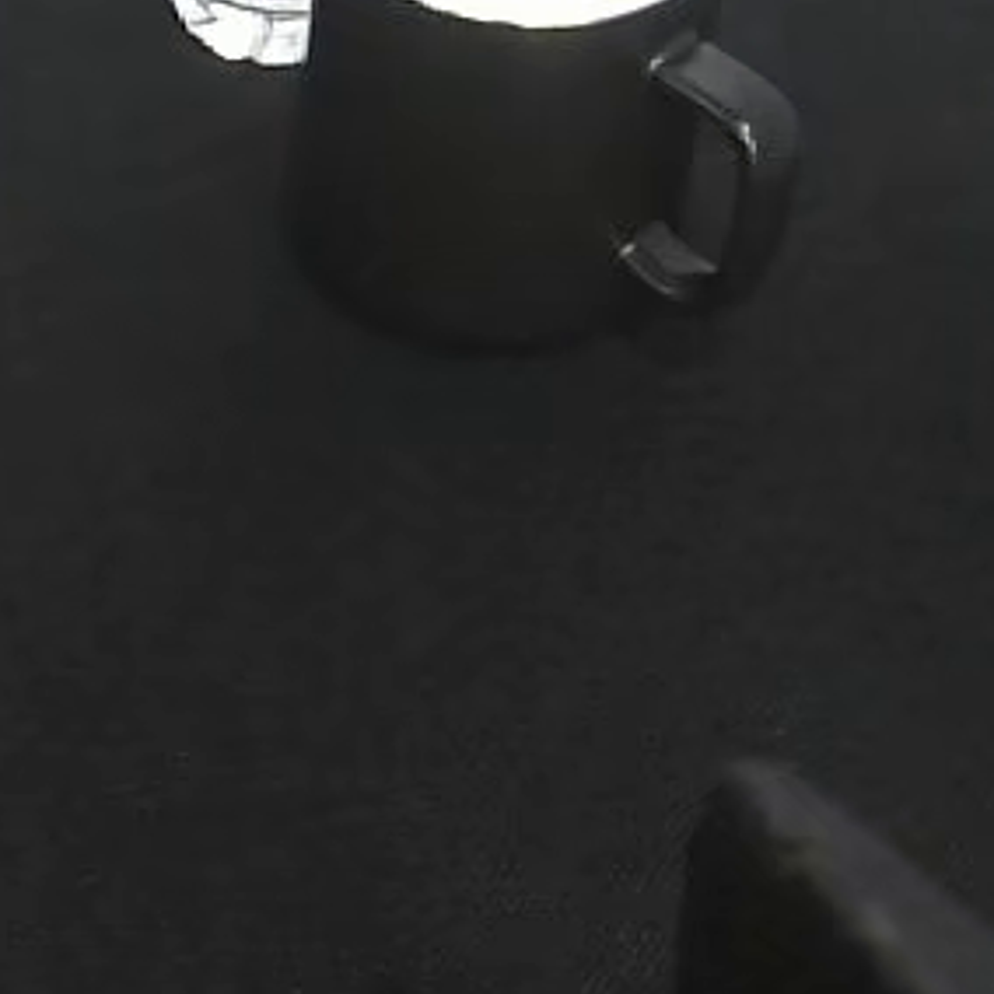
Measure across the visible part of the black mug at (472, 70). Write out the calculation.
Real size ≈ 8.4 cm
Edge pixels: (306, 70), (747, 70)
Size in pixels = 747 − 306 = 441 px
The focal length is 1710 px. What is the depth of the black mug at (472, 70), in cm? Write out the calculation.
Depth = focal length × real size ÷ size in pixels = 1710 × 8.4 ÷ 441 = 32.6 cm
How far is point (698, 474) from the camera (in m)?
0.33
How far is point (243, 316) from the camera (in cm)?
36.0
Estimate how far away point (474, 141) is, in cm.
31.7
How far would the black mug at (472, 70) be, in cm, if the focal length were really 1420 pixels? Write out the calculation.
Depth = focal length × real size ÷ size in pixels = 1420 × 8.4 ÷ 441 = 27.0 cm
